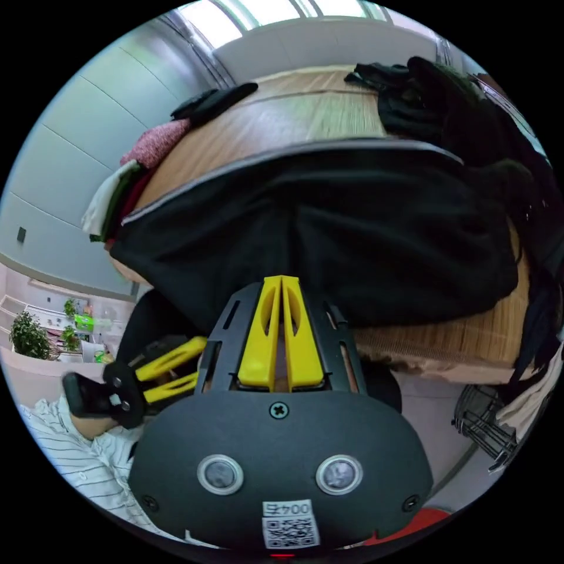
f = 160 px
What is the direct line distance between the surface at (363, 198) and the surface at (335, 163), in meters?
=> Close to 0.09 meters.
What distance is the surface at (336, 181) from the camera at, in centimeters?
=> Roughly 22 centimeters from the viewpoint.
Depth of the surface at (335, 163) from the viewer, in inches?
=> The depth is 9 inches.
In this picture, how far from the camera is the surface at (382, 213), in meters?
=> Roughly 0.19 meters.
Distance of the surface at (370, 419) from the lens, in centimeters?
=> Its depth is about 4 centimeters.
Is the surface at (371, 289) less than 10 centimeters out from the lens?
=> no
